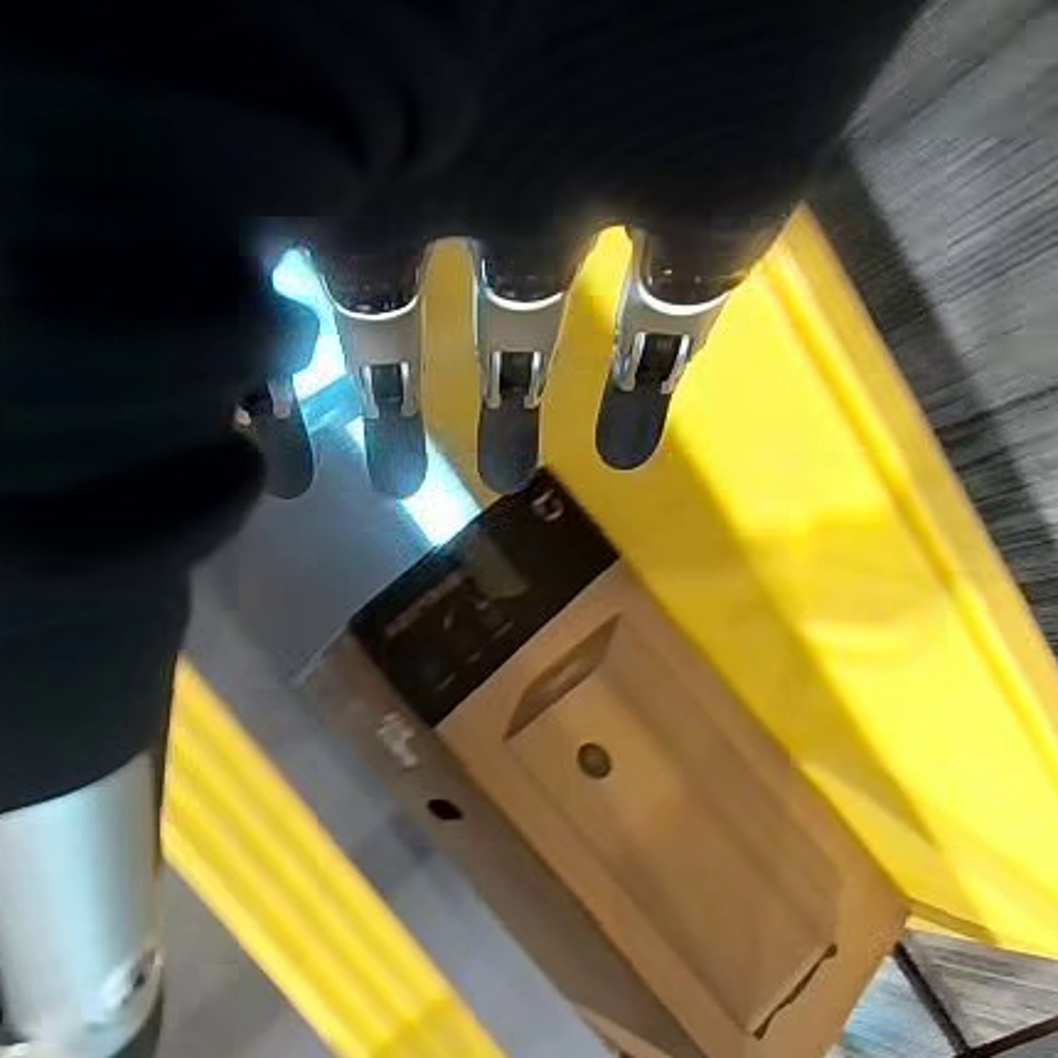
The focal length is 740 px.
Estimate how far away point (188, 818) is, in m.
0.36
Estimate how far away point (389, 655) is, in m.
0.64
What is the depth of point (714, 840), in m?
0.70
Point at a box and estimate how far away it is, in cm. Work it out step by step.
Pixel: (515, 687)
Edges: (414, 567), (827, 1050)
Size in the image = sqrt((827 - 414)^2 + (1050 - 567)^2) = 635 px
True size ≈ 59.1 cm
Distance from the camera = focal length * true size / size in the image = 740 * 59.1 / 635 = 68.9 cm
